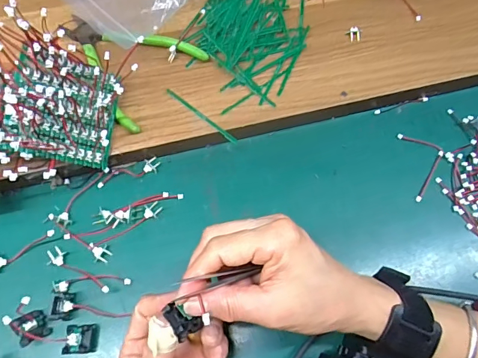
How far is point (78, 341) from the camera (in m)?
0.317
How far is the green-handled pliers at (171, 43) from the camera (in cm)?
39.6
